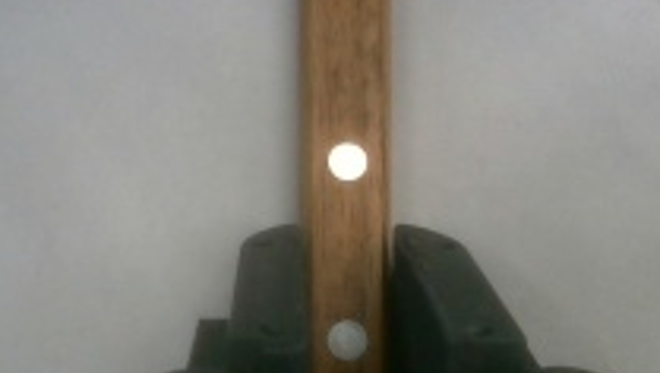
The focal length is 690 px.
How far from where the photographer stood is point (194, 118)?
0.391ft

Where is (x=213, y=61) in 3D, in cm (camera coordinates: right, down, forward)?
(-2.1, -2.2, 12.3)

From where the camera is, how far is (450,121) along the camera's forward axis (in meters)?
0.122

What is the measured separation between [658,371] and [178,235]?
0.264ft

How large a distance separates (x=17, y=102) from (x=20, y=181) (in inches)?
0.58

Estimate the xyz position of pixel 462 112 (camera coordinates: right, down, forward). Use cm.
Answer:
(2.3, -1.3, 12.2)

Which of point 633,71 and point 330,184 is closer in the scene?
point 330,184

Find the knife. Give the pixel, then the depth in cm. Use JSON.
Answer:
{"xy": [345, 93], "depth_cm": 9.1}

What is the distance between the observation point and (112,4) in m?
0.125

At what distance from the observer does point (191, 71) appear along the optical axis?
122 millimetres

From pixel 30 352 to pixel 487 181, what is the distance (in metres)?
0.081

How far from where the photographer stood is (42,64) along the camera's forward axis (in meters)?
0.121

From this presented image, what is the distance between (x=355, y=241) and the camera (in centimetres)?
8.7

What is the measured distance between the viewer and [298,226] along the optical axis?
0.354 ft

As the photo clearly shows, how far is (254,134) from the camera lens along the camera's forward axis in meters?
0.119

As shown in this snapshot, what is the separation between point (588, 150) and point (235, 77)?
2.46 inches

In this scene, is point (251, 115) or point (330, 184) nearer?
point (330, 184)
